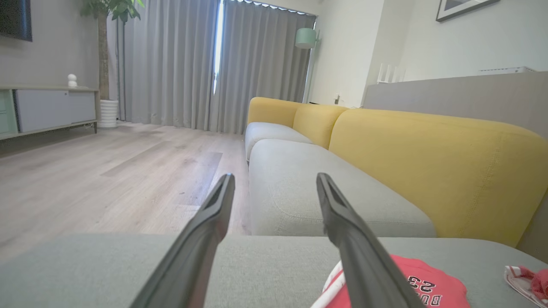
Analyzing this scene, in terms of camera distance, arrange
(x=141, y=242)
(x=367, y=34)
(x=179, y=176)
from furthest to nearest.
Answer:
1. (x=367, y=34)
2. (x=179, y=176)
3. (x=141, y=242)

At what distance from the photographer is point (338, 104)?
7.364 feet

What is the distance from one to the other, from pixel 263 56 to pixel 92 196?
3019 mm

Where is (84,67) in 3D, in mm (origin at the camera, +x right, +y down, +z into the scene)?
(-2273, -1151, 2408)

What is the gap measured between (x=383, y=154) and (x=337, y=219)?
1.080 m

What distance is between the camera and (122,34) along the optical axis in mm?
2937

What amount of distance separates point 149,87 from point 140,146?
1.616m

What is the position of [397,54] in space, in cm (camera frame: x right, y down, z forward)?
(104.0, -91.5, 172.9)

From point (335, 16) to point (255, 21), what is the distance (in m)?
1.274

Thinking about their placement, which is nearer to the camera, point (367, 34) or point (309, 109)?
point (367, 34)

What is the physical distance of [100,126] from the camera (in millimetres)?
2534

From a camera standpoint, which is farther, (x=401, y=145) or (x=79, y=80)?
(x=79, y=80)

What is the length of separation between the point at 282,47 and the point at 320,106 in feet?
6.170

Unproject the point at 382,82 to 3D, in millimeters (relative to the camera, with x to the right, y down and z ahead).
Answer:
(879, -661, 1684)

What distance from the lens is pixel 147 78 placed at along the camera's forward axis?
3.156m

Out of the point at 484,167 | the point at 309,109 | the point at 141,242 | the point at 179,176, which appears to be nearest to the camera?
the point at 141,242

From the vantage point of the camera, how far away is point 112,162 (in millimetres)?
1589

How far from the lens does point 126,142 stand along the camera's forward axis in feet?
7.048

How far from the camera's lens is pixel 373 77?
1767 mm

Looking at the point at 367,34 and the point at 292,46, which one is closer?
the point at 367,34

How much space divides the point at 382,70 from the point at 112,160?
2282mm

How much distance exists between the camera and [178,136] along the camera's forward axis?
2.773 meters

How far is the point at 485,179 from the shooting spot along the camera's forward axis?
0.599 m
